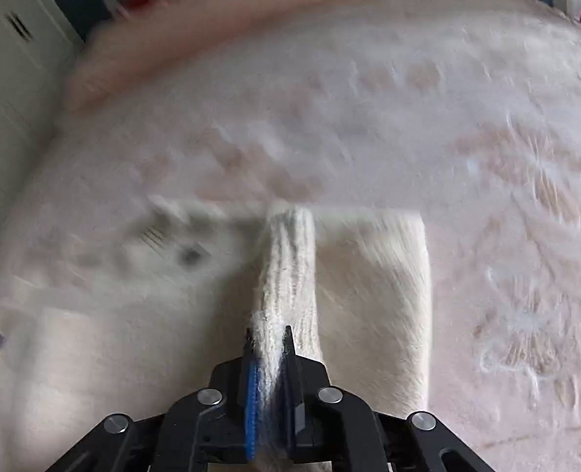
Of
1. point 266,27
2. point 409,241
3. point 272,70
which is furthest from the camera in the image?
point 266,27

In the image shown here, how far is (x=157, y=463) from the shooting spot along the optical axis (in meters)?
0.046

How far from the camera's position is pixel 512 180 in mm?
176

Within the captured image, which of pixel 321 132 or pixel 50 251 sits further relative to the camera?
pixel 50 251

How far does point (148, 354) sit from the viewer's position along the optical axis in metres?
0.174

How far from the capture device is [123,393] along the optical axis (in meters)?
0.158

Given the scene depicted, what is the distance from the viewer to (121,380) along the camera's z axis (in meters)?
0.165

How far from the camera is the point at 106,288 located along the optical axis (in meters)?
0.228

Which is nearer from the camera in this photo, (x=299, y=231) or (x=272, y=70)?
(x=299, y=231)

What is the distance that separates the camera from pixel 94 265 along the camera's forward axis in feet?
0.840

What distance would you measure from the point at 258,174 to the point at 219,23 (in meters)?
0.663

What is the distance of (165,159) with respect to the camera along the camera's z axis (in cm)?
33.6

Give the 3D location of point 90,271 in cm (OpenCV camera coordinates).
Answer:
(-20.1, 3.2, 25.3)

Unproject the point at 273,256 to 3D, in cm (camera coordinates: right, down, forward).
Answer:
(-0.9, 1.0, 15.1)

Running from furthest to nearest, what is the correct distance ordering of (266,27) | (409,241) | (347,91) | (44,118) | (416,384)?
1. (44,118)
2. (266,27)
3. (347,91)
4. (409,241)
5. (416,384)

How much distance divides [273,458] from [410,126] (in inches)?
10.25

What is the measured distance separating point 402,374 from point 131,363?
17.2cm

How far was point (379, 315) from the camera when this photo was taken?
0.463ft

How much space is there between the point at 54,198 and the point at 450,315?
0.601 meters

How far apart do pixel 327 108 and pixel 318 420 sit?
0.954 ft

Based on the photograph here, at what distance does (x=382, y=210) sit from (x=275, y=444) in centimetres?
15.5

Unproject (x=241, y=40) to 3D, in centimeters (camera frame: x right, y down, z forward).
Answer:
(-10.9, -48.8, 62.1)
